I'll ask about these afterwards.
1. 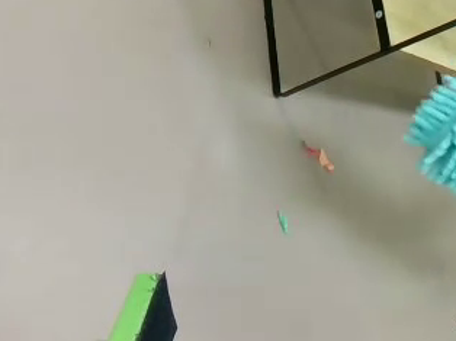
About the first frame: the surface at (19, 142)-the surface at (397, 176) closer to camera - The surface at (19, 142)
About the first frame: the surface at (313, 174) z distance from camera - 0.60 m
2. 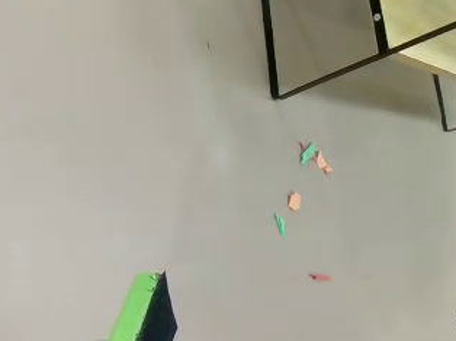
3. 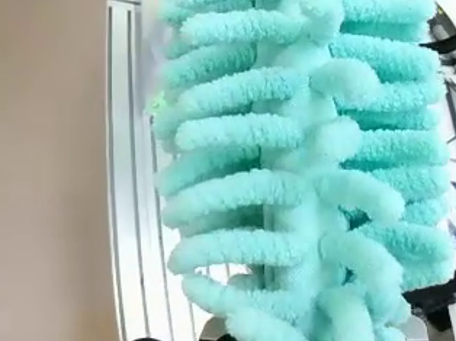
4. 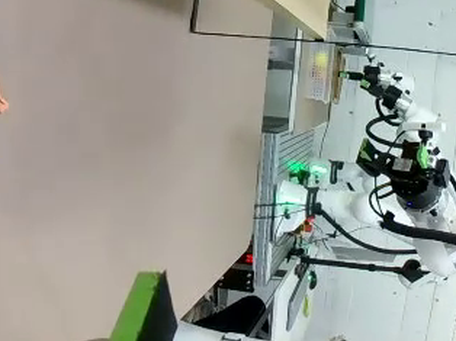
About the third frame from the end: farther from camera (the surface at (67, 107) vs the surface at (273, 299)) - The surface at (273, 299)
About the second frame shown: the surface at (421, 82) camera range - 0.81 m
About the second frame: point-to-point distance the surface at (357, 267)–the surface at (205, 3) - 0.36 m
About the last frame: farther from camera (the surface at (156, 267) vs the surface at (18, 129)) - The surface at (156, 267)
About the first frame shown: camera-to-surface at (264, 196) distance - 0.55 m
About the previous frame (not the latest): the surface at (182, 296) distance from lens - 0.65 m
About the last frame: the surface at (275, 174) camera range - 1.97 m
